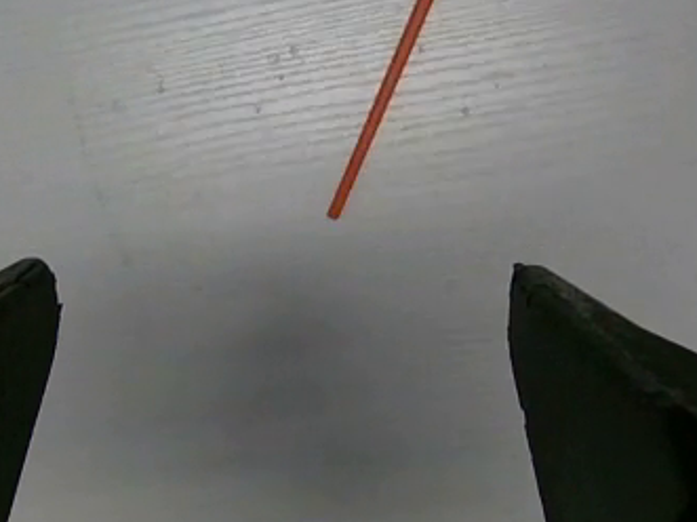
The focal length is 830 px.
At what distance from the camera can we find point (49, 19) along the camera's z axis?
28.5cm

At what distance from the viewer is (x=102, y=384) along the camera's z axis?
303 mm

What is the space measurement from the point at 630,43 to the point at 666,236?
0.071 m

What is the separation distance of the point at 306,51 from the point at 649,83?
4.85 inches

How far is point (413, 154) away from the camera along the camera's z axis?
0.296 m

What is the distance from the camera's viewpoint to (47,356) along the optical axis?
0.145 m

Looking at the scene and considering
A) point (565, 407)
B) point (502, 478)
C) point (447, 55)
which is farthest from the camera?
point (502, 478)

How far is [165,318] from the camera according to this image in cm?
30.1

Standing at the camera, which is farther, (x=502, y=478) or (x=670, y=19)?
(x=502, y=478)

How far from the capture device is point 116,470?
1.011 feet

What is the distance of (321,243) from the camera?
29.9cm

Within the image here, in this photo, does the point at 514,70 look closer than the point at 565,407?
No

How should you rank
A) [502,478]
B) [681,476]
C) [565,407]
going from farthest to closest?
[502,478], [565,407], [681,476]

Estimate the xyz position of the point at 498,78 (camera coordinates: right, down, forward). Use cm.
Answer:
(5.3, -6.5, 29.3)

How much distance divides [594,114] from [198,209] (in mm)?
146

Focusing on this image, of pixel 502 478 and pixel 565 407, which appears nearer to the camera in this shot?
pixel 565 407

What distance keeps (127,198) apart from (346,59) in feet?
0.306

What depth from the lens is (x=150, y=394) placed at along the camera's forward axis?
11.99 inches

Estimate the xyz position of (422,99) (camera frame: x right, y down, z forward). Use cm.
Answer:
(2.6, -5.8, 29.3)

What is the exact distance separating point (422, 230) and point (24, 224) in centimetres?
14.4

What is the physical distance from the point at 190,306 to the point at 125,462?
6.3cm

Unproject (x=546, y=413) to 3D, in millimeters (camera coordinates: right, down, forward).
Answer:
(30, 23, 129)

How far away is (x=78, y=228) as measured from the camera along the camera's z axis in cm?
29.5
